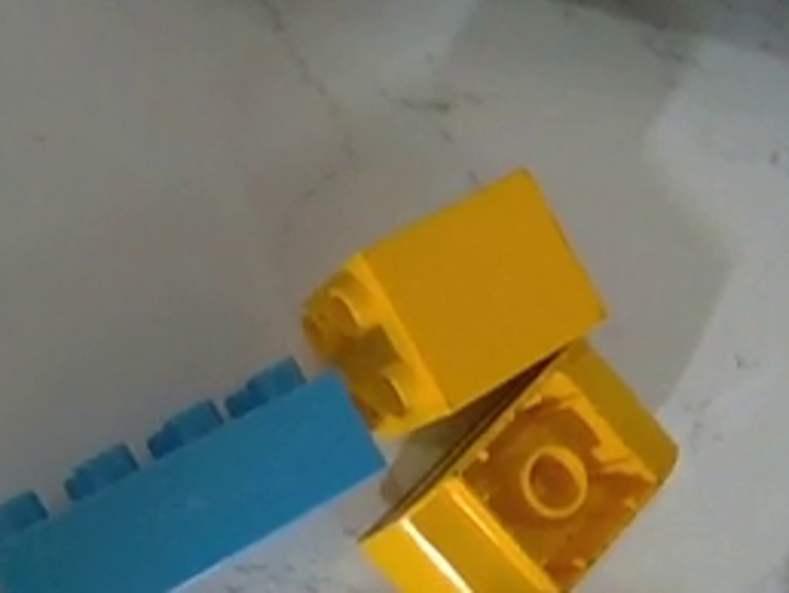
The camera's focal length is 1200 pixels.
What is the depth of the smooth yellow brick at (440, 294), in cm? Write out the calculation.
Actual size ≈ 3.1 cm
Endpoints: (404, 231), (494, 387)
Apparent size = √((494 - 404)² + (387 - 231)²) = 180 px
Distance = focal length × actual size / apparent size = 1200 × 3.1 / 180 = 20.7 cm
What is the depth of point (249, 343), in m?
0.226
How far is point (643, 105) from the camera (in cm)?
26.7
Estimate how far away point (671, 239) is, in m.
0.265
